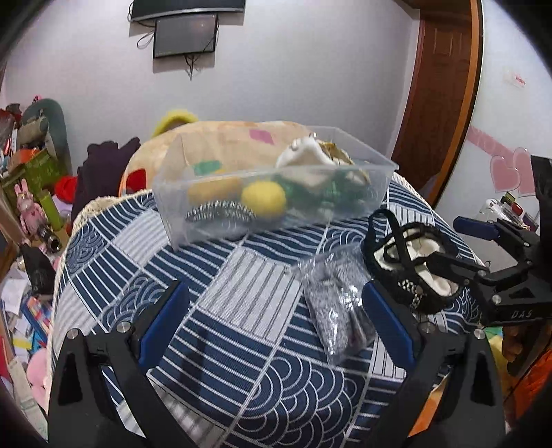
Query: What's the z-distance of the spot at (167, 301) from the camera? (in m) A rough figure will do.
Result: The camera is 0.08 m from the spot at (167, 301).
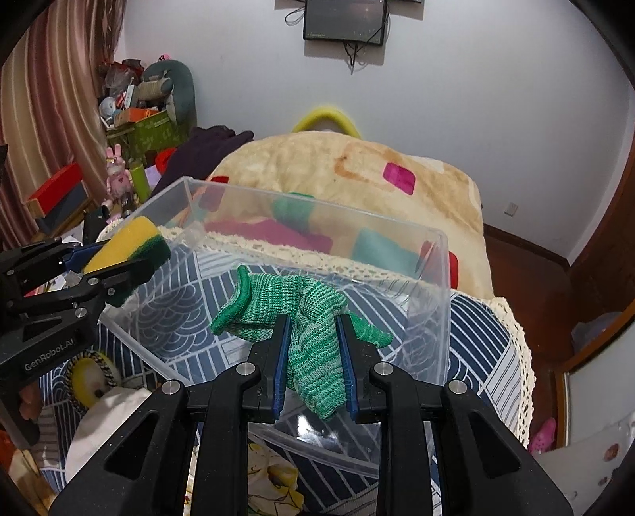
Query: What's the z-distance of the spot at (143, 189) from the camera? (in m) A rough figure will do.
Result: The camera is 0.78 m from the spot at (143, 189).
